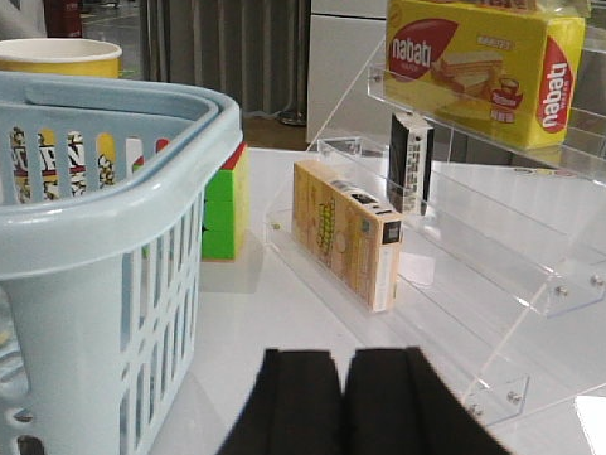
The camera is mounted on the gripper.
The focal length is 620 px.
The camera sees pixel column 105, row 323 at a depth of 251 millimeters.
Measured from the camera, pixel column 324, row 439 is 86 millimeters away.
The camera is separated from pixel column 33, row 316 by 229 millimeters.
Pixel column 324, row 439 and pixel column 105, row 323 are 184 millimeters apart.
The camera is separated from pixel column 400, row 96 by 560 millimeters.
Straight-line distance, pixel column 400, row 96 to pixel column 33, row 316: 408 millimeters.
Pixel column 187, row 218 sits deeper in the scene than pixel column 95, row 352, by 82 millimeters.
